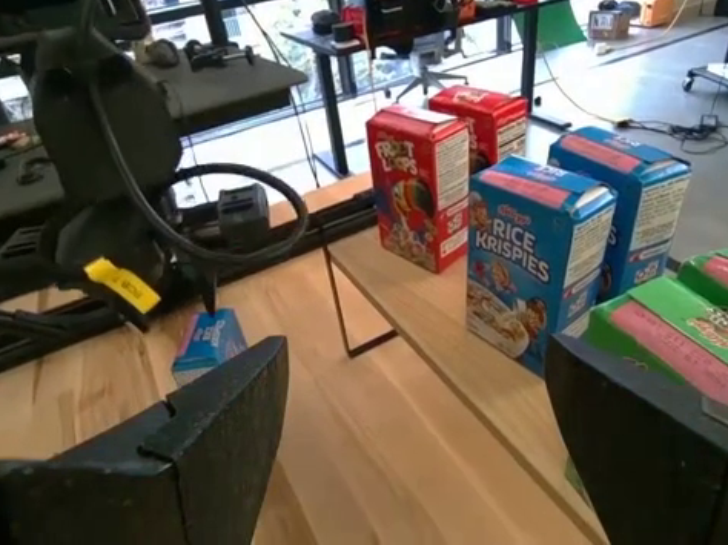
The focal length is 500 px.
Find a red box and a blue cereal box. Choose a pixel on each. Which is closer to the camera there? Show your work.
Red box: at (418, 137), depth ≈ 36.4 cm
Blue cereal box: at (541, 206), depth ≈ 26.4 cm
Compare the depths: 26.4 < 36.4
Closer: blue cereal box
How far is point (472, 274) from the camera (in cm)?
33.4
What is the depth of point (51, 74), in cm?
21.7
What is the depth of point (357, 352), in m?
0.571
